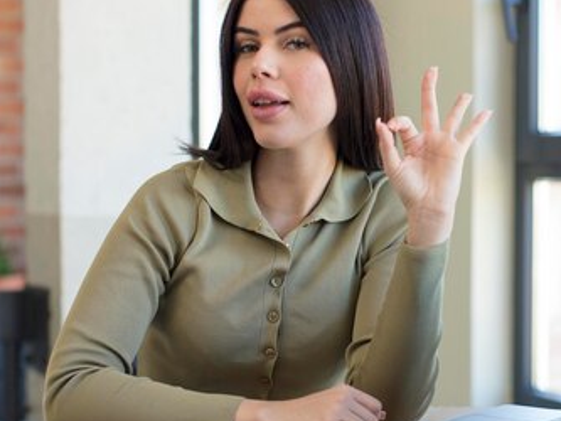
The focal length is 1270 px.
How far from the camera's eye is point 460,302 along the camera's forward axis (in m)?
3.16

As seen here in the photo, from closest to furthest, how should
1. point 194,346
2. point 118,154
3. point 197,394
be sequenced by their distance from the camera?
point 197,394 → point 194,346 → point 118,154

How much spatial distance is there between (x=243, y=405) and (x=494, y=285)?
187 centimetres

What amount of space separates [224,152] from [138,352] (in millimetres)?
305

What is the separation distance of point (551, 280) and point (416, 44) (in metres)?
0.70

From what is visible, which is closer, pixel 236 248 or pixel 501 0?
pixel 236 248

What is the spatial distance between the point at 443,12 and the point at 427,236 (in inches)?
69.3

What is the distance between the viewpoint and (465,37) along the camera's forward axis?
311 centimetres

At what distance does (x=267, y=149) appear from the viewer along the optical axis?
181cm

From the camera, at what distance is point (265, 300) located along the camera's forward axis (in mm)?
1675

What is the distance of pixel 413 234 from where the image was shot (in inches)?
60.0

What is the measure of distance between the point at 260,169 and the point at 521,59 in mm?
1484

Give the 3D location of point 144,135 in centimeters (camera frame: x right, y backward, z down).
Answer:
(-33, -308, -18)

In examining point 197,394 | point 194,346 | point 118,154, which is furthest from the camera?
point 118,154

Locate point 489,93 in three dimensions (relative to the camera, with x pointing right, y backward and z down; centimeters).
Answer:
(52, -311, -29)

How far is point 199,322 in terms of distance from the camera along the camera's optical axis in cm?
167

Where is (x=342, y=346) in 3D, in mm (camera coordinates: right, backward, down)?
(85, -1715, 184)

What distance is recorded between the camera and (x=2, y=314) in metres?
3.19

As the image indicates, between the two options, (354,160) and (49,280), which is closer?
(354,160)

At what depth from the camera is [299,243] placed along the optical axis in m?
1.71

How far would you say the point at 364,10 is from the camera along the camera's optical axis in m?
1.74

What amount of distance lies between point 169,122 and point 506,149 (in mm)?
843

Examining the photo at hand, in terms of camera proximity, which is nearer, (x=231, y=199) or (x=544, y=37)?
(x=231, y=199)
